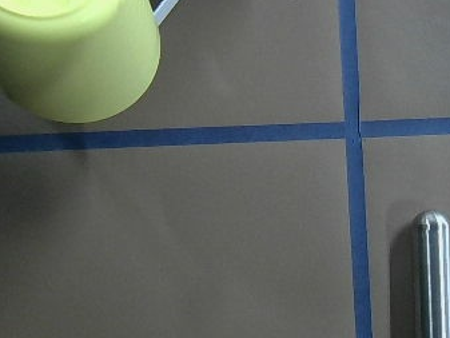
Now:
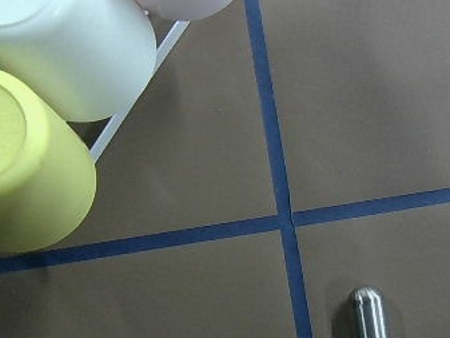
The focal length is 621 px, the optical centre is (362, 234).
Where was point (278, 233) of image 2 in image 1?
[343, 142]
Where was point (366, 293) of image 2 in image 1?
[434, 217]
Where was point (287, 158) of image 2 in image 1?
[361, 59]
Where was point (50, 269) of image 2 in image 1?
[89, 152]
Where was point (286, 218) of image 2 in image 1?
[353, 126]
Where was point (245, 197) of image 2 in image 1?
[310, 97]
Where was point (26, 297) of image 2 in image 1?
[61, 180]
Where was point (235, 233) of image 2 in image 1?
[296, 136]
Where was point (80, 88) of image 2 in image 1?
out of view
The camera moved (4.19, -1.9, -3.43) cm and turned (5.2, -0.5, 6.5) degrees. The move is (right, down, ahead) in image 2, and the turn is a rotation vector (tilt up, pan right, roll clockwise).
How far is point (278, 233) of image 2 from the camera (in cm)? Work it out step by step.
In image 1: (343, 142)
Lens distortion: small
With the camera's turn undone = (343, 142) rotated by (-5.2, 0.5, -6.5) degrees = (342, 201)
Shift in x = 342 - 278 = 64 px
Pixels from centre = 342 - 362 = -20 px
Depth = (focal length * move right - pixels from centre * move ahead) / shift = (621 * 4.19 - (-20) * (-3.43)) / 64 = (2601.99 - 68.6) / 64 = 2533.39 / 64 = 39.6 cm
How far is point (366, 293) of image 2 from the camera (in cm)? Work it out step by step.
In image 1: (434, 217)
Lens distortion: small
With the camera's turn undone = (434, 217) rotated by (-5.2, 0.5, -6.5) degrees = (440, 265)
Shift in x = 440 - 366 = 74 px
Pixels from centre = 440 - 362 = 78 px
Depth = (focal length * move right - pixels from centre * move ahead) / shift = (621 * 4.19 - 78 * (-3.43)) / 74 = (2601.99 - (-267.54)) / 74 = 2869.53 / 74 = 38.8 cm
